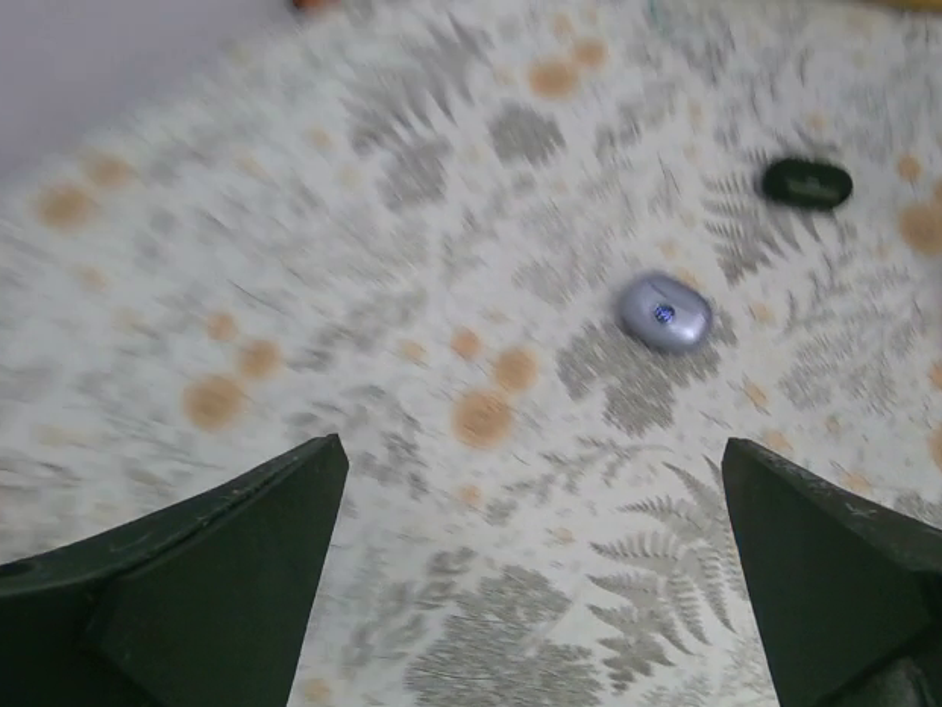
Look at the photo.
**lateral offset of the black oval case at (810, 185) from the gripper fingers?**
right 8 inches

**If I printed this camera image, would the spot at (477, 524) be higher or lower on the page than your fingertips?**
lower

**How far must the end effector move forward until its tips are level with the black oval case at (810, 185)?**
about 13 inches

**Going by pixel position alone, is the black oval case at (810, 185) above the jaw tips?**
yes

